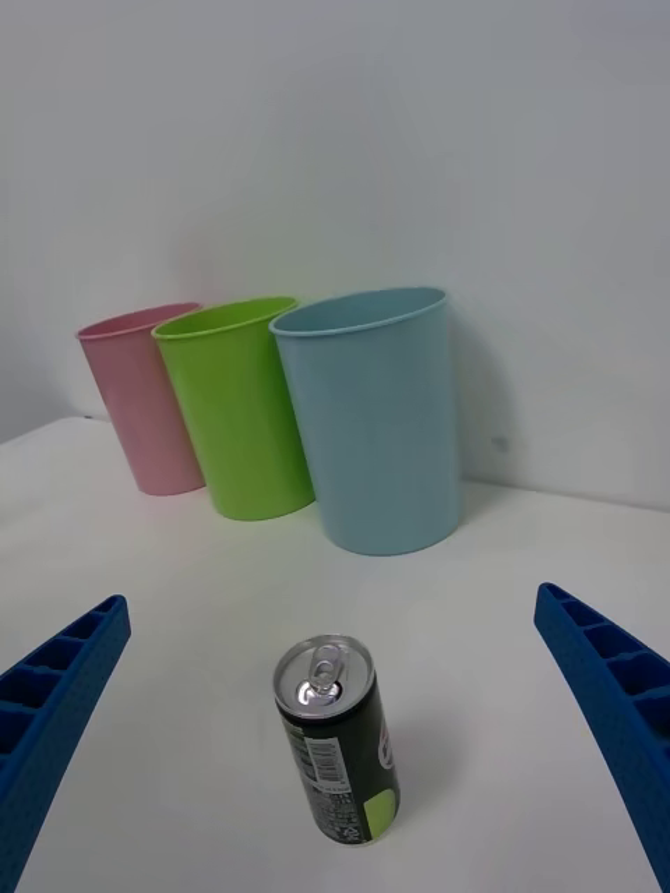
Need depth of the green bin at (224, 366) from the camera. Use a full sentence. Looking through the camera, the green bin at (224, 366) is about 21.4 in away.
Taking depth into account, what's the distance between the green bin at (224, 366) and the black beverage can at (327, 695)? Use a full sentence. The 3D distance between the green bin at (224, 366) and the black beverage can at (327, 695) comes to 14.1 in.
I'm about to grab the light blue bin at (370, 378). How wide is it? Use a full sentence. The estimated width of the light blue bin at (370, 378) is 5.5 in.
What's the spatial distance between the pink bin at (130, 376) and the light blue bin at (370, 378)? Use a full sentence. Measured point to point, the pink bin at (130, 376) and the light blue bin at (370, 378) are 13.6 in apart.
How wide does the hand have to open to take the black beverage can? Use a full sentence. The real width of the black beverage can is roughly 1.9 in.
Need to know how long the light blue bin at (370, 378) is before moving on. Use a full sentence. Based on the photo, the length of the light blue bin at (370, 378) is estimated at 10.4 in.
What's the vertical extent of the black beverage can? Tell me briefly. The black beverage can rises 4.0 in from the table.
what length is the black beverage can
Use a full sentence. The length of the black beverage can is about 4.4 in.
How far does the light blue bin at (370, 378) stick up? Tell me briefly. The light blue bin at (370, 378) stands 8.7 in high.
